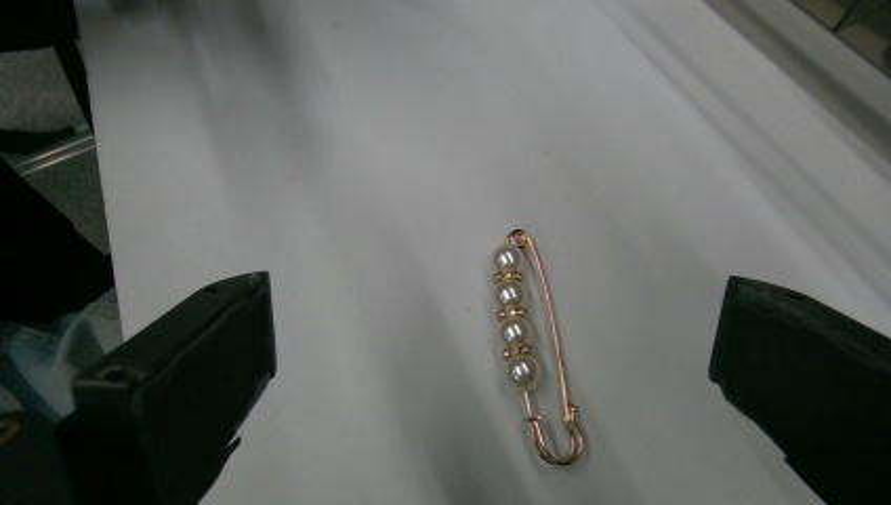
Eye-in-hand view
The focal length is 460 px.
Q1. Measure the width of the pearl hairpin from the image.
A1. 1.9 cm

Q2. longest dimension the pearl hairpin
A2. 7.5 cm end to end.

